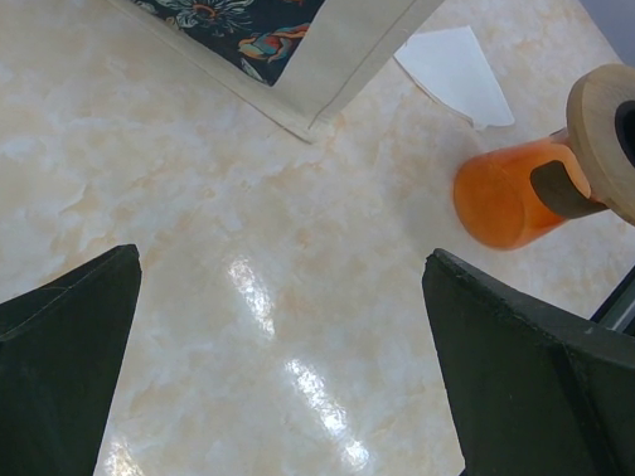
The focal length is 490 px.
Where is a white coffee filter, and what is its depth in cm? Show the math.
Pixel: (455, 72)
Endpoints: (427, 32), (472, 125)
Span in pixels = sqrt((472 - 427)^2 + (125 - 32)^2) = 103 px
Real span: about 10.4 cm
Distance from the camera = focal length * real span / span in pixels = 490 * 10.4 / 103 = 49.5 cm
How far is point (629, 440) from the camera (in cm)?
6.1
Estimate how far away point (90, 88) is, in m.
0.344
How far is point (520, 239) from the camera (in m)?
0.408
